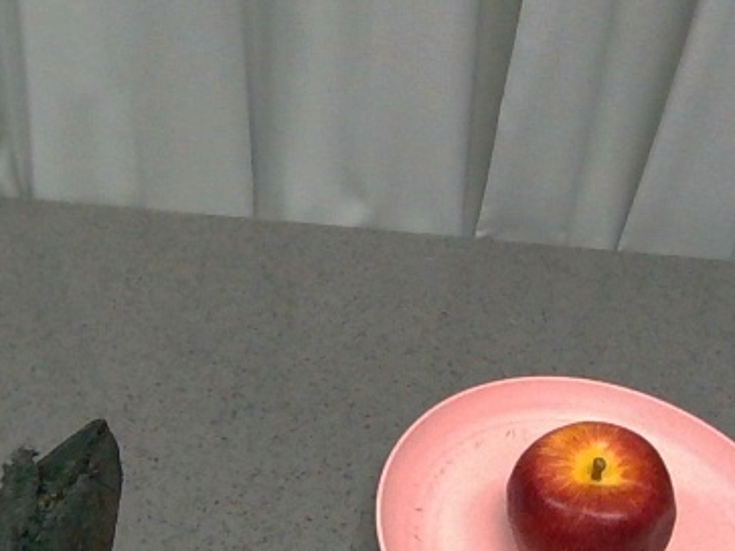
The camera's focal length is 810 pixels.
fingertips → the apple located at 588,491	0.298 metres
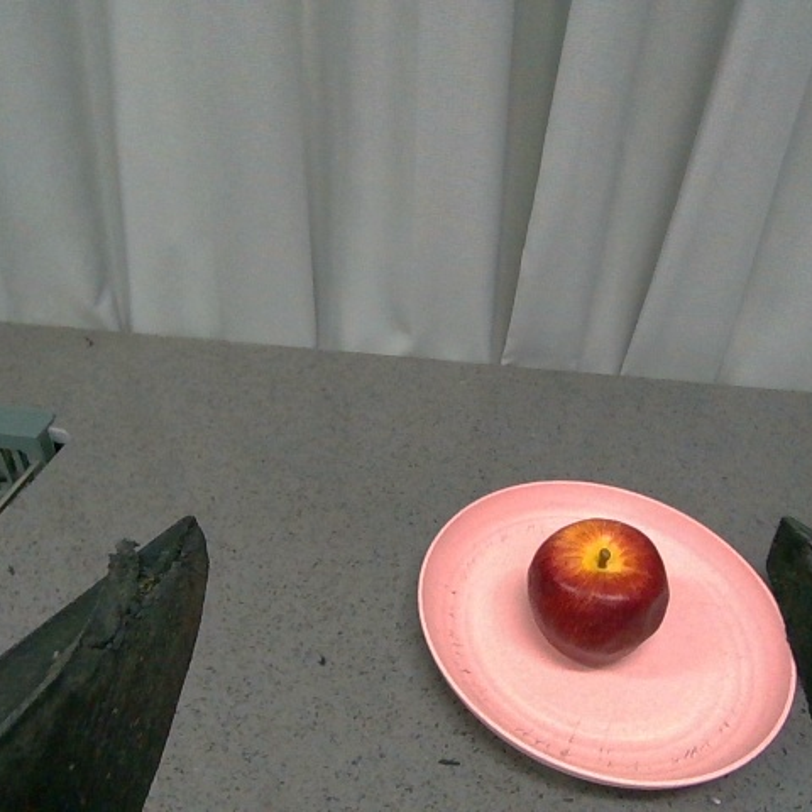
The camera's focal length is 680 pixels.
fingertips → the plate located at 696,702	0.357 metres
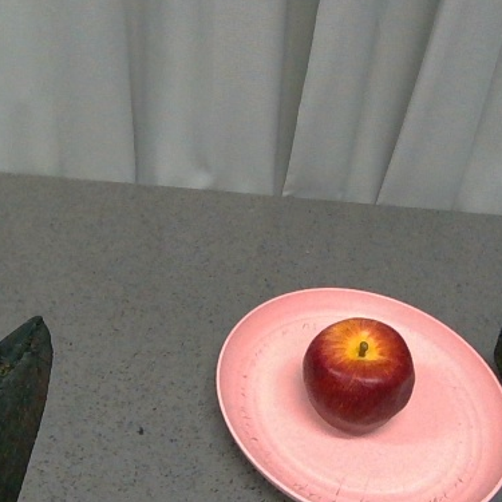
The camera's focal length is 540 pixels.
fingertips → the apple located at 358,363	0.298 metres
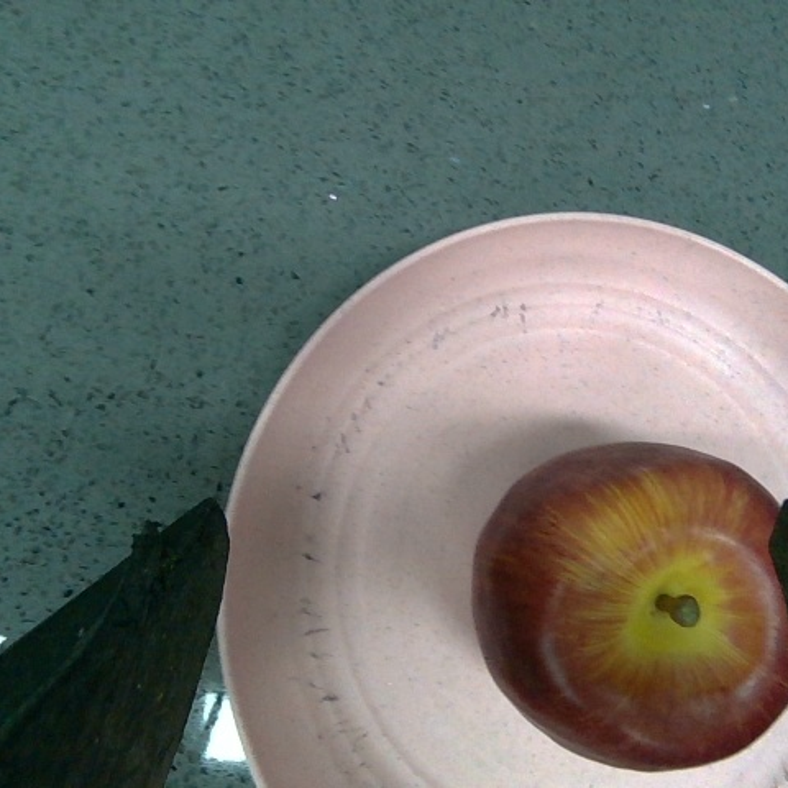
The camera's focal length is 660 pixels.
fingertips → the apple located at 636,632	0.057 metres
